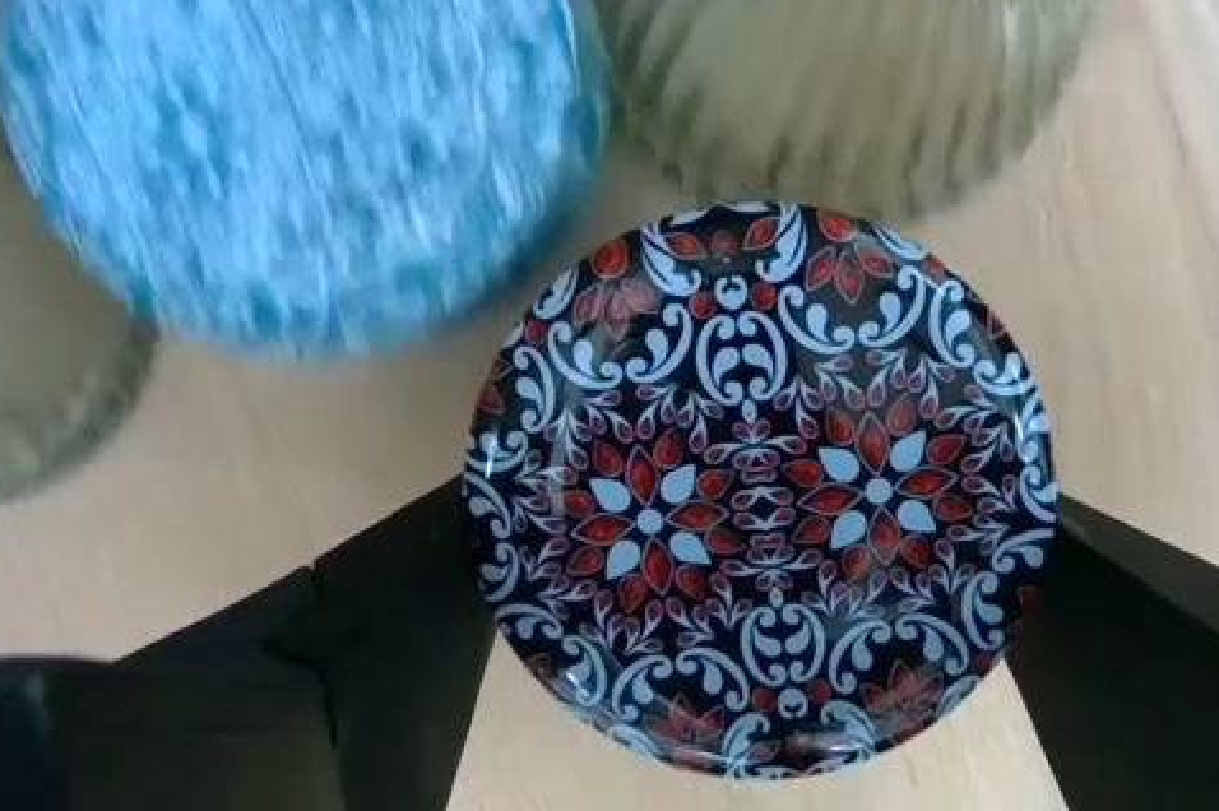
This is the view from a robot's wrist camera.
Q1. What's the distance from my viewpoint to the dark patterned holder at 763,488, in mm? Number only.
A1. 84

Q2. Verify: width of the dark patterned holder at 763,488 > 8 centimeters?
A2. No.

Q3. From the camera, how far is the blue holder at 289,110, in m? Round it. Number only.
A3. 0.09

